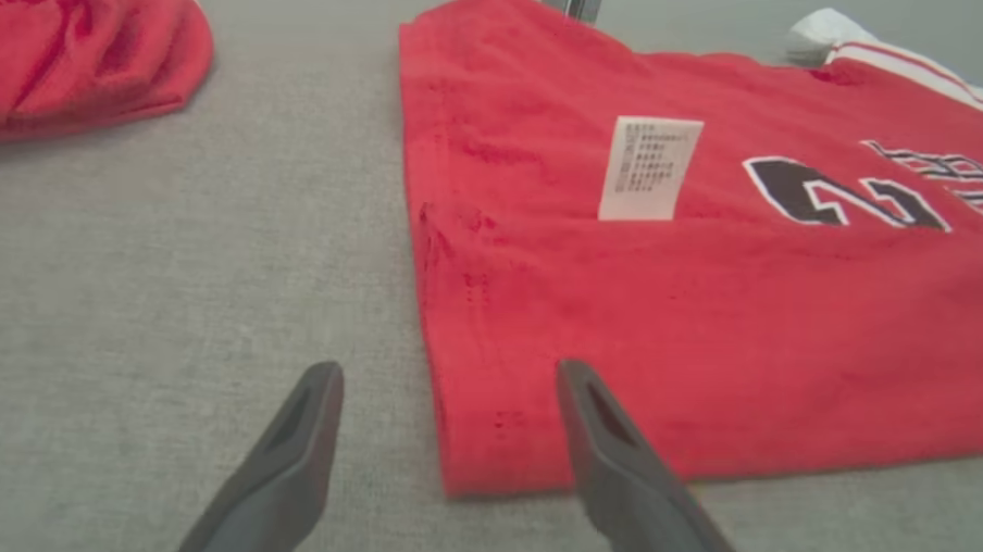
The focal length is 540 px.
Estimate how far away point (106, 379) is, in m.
0.132
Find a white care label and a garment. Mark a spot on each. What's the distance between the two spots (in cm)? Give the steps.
White care label: pixel (654, 139), depth ~ 15.5 cm
Garment: pixel (880, 308), depth ~ 15.7 cm
Difference in the image plane ~ 8.4 cm
Depth difference = 15.7 - 15.5 = 0.2 cm
Total distance = sqrt(difference in the image plane**2 + depth difference**2) = sqrt(8.4**2 + 0.2**2) = 8.4 cm
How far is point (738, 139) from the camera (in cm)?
23.1
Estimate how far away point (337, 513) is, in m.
0.119
